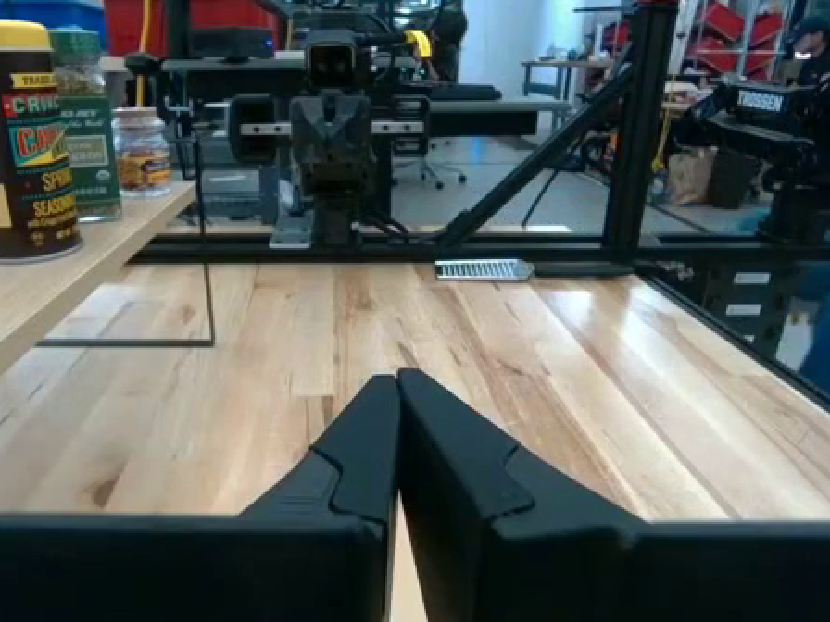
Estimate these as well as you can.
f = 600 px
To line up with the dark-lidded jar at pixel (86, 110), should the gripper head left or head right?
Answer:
left
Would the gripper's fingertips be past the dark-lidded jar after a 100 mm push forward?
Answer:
nope
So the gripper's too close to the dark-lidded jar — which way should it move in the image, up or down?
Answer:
down
